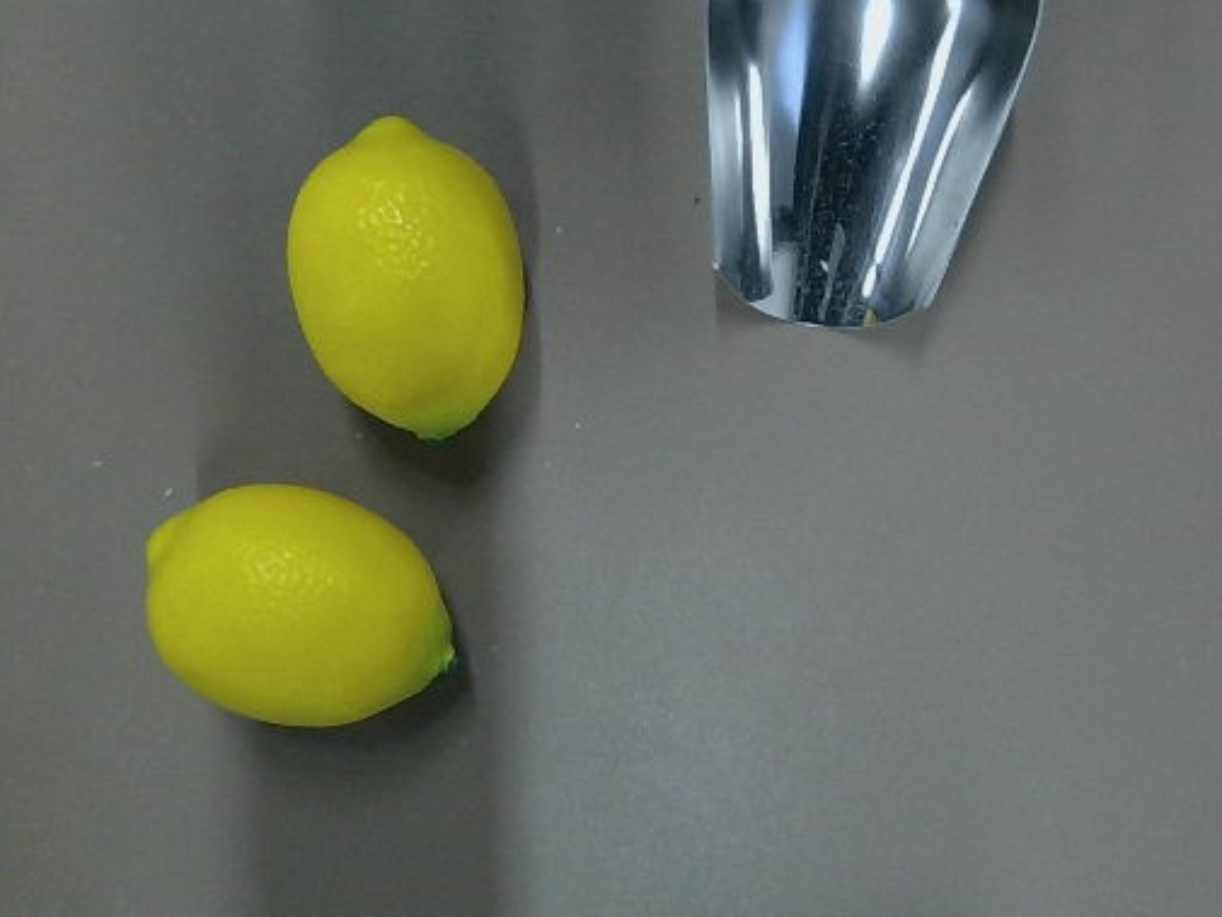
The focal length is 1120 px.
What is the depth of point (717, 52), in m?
0.339
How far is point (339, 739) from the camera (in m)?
0.374
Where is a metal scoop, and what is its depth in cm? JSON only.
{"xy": [872, 76], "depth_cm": 33.8}
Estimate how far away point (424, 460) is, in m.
0.369
